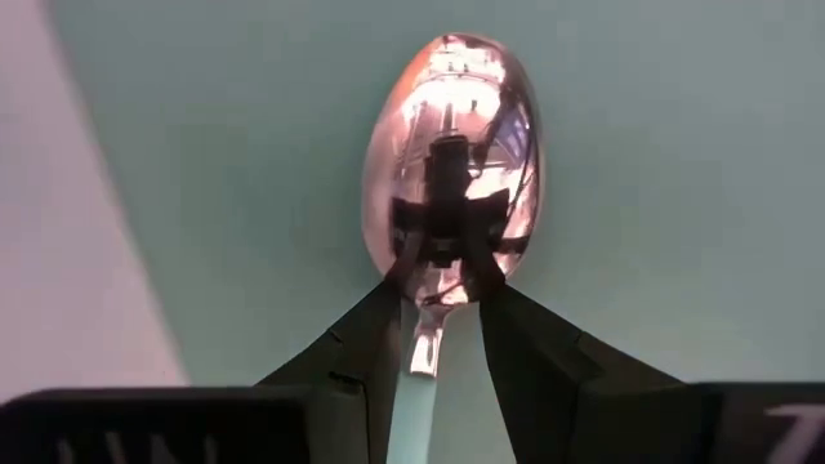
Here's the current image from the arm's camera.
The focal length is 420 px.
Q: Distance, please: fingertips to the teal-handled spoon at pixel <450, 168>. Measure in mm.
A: 40 millimetres
